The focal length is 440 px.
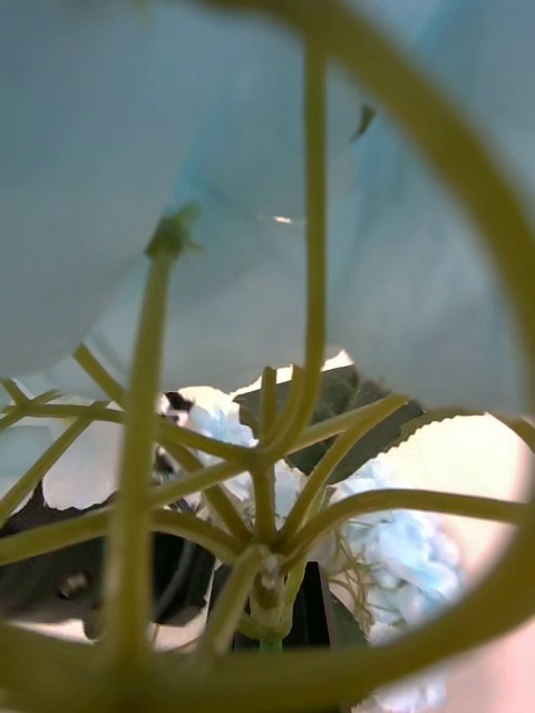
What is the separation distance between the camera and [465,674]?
290 millimetres

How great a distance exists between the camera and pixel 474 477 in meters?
0.36

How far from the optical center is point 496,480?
0.35 meters

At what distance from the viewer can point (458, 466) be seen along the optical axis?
37.2cm

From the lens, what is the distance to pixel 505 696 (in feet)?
0.91
